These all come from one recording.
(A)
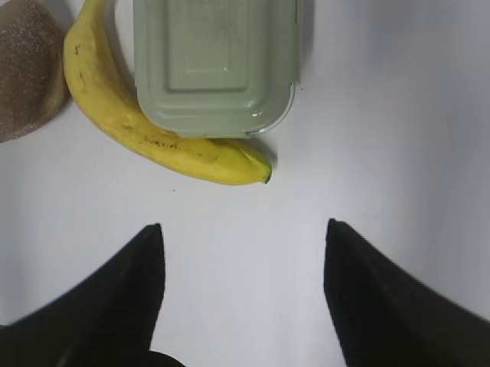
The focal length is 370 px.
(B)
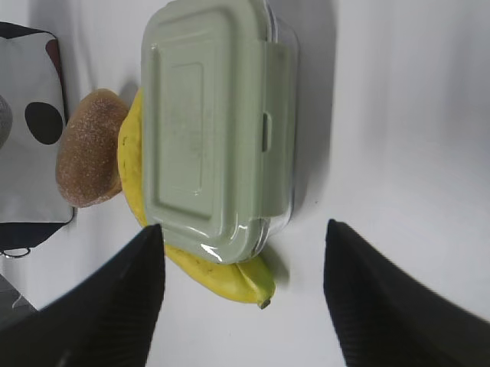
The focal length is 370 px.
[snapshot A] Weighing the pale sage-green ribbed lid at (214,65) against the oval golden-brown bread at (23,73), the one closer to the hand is the pale sage-green ribbed lid.
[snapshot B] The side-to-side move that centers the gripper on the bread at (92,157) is 12.3 centimetres to the left.
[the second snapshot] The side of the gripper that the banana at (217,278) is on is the left.
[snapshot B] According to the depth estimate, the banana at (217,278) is 23.8 centimetres from the camera.
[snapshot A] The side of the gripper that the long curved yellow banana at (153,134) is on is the left.
